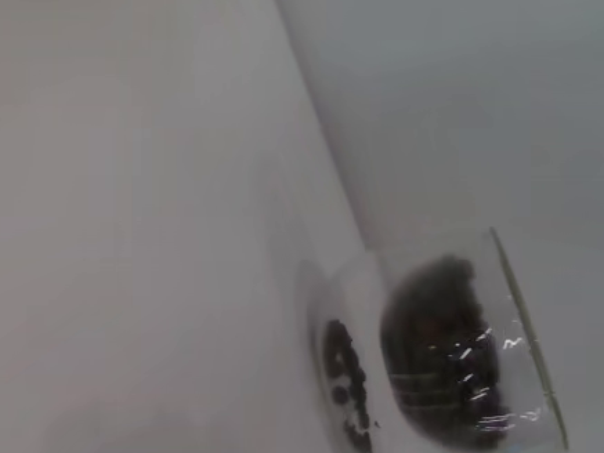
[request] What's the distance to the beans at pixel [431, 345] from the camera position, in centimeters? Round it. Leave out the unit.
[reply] 29
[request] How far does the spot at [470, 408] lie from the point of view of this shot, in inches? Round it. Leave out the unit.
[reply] 11
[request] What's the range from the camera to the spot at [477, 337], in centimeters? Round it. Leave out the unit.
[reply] 29
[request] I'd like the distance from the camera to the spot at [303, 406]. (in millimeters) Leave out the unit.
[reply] 278
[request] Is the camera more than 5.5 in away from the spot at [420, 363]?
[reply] Yes
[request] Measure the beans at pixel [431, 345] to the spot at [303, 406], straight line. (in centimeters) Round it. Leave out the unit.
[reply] 5
